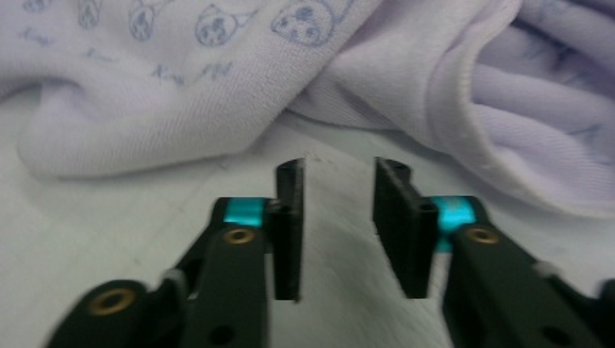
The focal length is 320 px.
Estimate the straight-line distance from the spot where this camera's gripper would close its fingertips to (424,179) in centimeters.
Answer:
3.9

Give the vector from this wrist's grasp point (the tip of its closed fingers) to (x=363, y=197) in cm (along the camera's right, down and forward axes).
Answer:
(1.3, 0.3, 0.9)

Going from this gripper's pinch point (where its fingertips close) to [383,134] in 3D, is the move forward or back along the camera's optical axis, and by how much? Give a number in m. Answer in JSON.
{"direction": "forward", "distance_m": 0.023}

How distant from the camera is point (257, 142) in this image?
13.8 cm

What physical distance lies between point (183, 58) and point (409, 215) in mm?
129

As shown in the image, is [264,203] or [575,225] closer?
[264,203]

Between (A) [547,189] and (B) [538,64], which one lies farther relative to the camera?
(B) [538,64]

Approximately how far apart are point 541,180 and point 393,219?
7.7 centimetres

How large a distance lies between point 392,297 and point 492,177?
55 mm

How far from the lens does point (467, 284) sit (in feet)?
0.201

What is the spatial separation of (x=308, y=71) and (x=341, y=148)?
0.112 ft

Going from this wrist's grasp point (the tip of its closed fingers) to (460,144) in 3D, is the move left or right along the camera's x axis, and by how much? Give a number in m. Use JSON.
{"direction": "right", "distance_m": 0.046}

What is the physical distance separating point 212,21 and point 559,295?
6.05 inches

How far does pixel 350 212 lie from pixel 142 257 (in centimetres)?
7.8

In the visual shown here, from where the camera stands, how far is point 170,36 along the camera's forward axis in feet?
0.494

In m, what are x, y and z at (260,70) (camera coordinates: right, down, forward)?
(-0.018, -0.040, 0.123)

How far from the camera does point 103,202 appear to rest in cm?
12.9

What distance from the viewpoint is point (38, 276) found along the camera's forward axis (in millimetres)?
115

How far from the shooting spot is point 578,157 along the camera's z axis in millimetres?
123

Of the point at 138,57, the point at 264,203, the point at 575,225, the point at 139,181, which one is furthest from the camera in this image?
the point at 138,57

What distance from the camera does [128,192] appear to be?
0.130m

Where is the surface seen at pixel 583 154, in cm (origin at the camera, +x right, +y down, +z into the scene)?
(11.0, -0.8, 12.4)

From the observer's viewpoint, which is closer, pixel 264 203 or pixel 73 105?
pixel 264 203

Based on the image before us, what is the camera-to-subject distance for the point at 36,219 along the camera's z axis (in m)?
0.127

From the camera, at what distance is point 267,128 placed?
14.2 cm

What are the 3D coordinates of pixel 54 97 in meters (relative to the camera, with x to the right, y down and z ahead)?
(-0.123, -0.037, 0.152)

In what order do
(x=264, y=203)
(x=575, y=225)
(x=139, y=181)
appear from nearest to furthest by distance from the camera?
(x=264, y=203) < (x=575, y=225) < (x=139, y=181)
